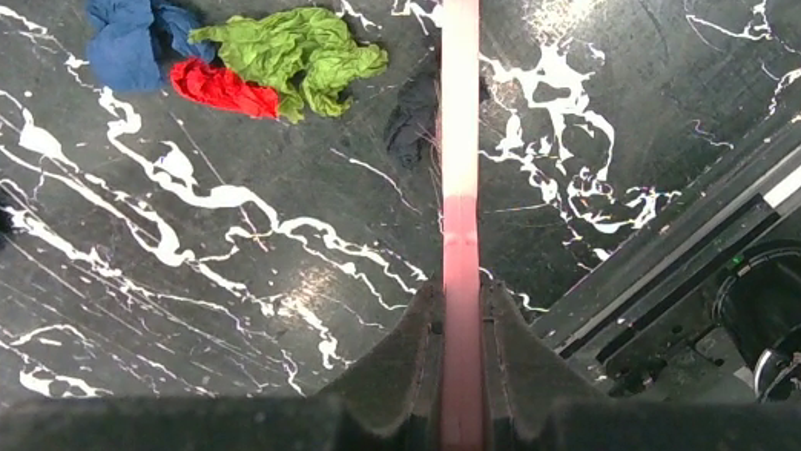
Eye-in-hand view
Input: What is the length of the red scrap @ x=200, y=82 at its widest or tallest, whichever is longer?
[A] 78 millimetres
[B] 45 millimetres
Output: B
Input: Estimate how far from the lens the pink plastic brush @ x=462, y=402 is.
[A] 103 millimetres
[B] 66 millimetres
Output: A
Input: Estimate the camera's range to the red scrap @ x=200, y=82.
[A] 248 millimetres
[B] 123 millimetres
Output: A
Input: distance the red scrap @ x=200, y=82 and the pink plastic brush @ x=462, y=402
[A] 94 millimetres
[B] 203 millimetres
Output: B
